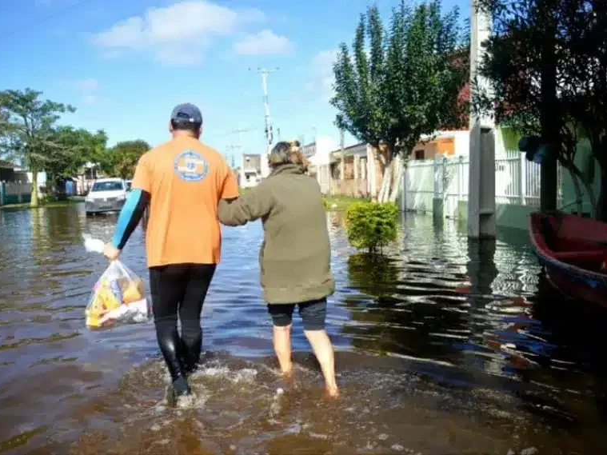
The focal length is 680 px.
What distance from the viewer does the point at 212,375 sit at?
5.04 metres

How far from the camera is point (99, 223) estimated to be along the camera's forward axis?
968 inches

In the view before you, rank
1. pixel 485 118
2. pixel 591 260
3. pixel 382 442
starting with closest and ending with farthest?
pixel 382 442
pixel 591 260
pixel 485 118

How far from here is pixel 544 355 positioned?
17.8ft

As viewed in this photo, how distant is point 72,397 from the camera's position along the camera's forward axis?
463 cm

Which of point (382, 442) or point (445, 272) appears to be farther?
point (445, 272)

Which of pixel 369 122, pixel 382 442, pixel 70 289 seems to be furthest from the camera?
pixel 369 122

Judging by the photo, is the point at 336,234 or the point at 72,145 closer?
the point at 336,234

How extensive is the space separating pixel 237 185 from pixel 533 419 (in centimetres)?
235

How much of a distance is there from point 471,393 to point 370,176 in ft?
99.1

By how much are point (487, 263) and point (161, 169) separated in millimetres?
7671

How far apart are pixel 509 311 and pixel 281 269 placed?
11.7ft

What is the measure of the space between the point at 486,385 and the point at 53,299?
5.74 meters

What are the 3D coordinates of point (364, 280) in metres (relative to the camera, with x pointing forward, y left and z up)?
(9.33, -0.83, -0.72)

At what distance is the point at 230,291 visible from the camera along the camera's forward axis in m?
8.78

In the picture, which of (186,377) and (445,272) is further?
(445,272)

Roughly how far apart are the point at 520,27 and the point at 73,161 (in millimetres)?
49715

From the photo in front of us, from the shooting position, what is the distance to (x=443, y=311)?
7.22 metres

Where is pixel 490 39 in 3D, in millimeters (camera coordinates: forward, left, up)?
(10388, -2854, 2866)

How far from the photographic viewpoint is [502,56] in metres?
10.1

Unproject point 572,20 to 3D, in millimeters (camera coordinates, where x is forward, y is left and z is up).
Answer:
(9108, -3592, 2769)

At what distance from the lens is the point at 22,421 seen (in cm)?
420

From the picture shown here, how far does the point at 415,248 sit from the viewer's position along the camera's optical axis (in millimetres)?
13082
